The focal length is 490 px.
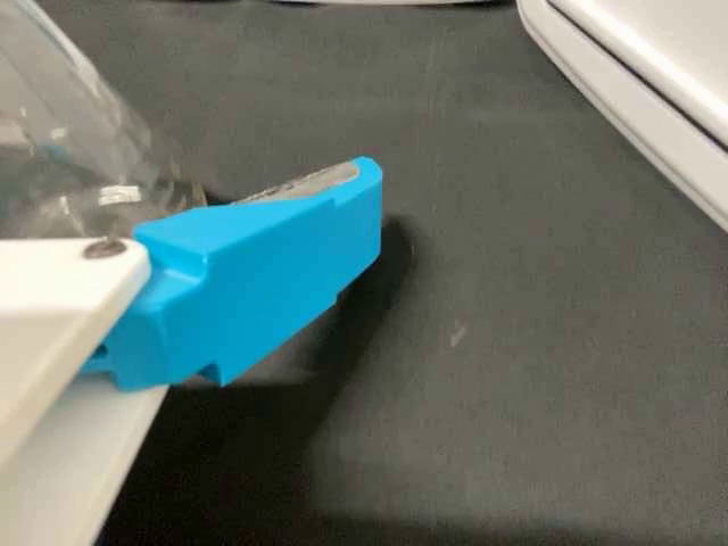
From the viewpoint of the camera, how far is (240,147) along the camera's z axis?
233 mm

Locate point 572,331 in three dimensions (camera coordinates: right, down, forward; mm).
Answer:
(71, 19, 167)

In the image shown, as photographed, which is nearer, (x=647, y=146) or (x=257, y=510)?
(x=257, y=510)

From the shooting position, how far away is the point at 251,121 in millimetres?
245

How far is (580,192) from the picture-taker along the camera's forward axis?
8.07 inches

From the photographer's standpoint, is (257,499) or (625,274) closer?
(257,499)

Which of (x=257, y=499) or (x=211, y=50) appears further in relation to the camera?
(x=211, y=50)

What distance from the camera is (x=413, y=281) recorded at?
0.182 meters

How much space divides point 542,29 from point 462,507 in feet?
0.773

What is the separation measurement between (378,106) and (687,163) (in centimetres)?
13.5

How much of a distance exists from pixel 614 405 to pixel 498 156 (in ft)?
0.382

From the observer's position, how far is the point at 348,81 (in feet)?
0.856

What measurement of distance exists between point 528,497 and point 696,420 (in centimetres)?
5.7

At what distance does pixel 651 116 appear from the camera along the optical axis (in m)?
0.205

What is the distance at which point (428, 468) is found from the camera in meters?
0.143

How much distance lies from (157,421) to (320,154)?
0.132m

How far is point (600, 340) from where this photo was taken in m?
0.164

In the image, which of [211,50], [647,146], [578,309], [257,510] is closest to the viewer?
[257,510]

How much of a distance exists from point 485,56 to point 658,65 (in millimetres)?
94

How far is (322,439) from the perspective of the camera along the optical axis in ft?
0.489

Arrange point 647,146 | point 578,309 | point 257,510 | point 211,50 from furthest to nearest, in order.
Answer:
1. point 211,50
2. point 647,146
3. point 578,309
4. point 257,510

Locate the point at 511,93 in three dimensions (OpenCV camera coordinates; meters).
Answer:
(0.075, -0.089, 0.247)

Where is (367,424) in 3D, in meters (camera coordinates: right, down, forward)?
(0.003, 0.046, 0.151)
